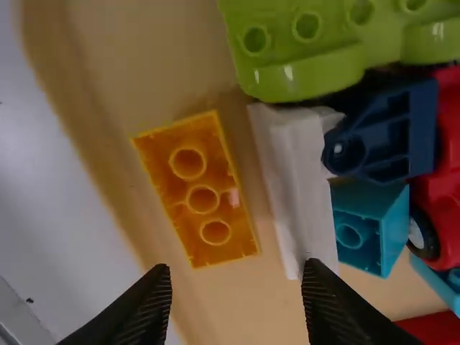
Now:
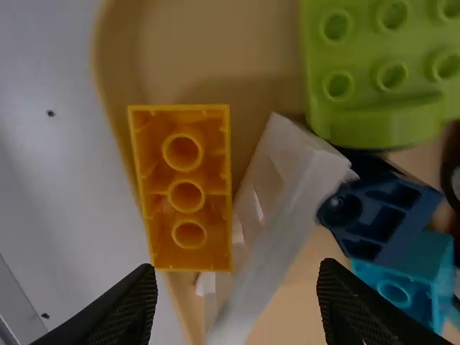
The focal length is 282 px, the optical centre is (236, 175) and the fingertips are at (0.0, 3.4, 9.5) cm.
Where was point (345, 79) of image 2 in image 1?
[261, 33]
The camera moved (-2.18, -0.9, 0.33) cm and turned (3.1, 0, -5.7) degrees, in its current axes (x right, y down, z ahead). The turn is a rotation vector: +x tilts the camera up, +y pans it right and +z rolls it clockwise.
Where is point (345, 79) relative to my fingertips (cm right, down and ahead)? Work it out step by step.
In image 1: (261, 33)
Lens distortion: small
Corrected for the turn = (261, 33) rotated by (-3.1, 0, 5.7) degrees = (273, 55)
Disparity in x = 273 − 345 = -72 px
Pixels from centre = 273 − 236 = 37 px
Depth = (focal length × move right − pixels from centre × move ahead) / disparity = (282 × (-2.18) − 37 × 0.33) / (-72) = (-614.76 − 12.21) / (-72) = -626.97 / (-72) = 8.7 cm
Right of the camera = (x − centre x) × depth / focal length = (345 − 236) × 8.7 / 282 = 3.4 cm
Down from the camera = (y − centre y) × depth / focal length = (79 − 175) × 8.7 / 282 = -3.0 cm
Offset = (right, down, depth) − fingertips = (3.4, -3.0, 8.7) − (0.0, 3.4, 9.5) = (3.4, -6.4, -0.8) cm
Between the fingers? no
